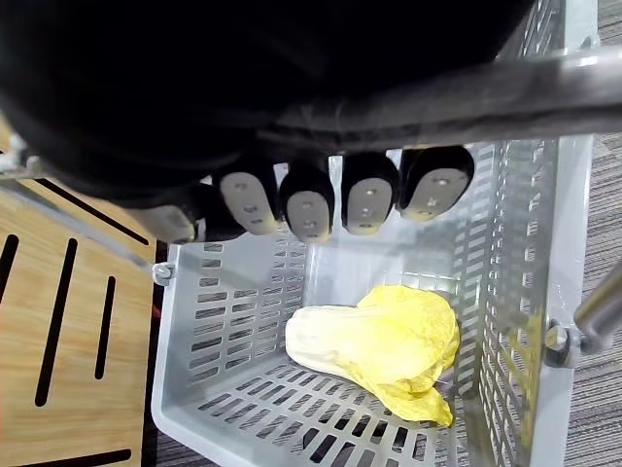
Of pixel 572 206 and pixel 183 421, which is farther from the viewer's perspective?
pixel 183 421

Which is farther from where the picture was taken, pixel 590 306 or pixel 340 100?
pixel 590 306

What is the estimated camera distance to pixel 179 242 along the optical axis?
0.315ft

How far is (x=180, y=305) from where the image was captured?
0.814ft

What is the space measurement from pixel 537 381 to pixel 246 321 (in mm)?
249

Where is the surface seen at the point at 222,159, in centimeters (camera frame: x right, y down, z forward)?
(-1.8, -1.9, 6.6)

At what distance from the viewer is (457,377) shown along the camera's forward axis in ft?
1.00

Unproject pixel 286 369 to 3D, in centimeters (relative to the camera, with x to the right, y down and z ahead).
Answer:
(-2.0, 14.5, 34.1)

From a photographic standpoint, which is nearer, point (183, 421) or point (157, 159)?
point (157, 159)

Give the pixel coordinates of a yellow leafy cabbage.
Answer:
(384, 345)

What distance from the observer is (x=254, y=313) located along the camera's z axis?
325 mm

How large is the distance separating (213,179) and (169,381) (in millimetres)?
252

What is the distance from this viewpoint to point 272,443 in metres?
0.23

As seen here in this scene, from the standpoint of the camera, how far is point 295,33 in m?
0.05

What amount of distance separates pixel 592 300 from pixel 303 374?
270 millimetres

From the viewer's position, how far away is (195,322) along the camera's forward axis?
26.3cm

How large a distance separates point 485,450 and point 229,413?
0.678ft

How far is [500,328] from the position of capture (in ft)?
0.72
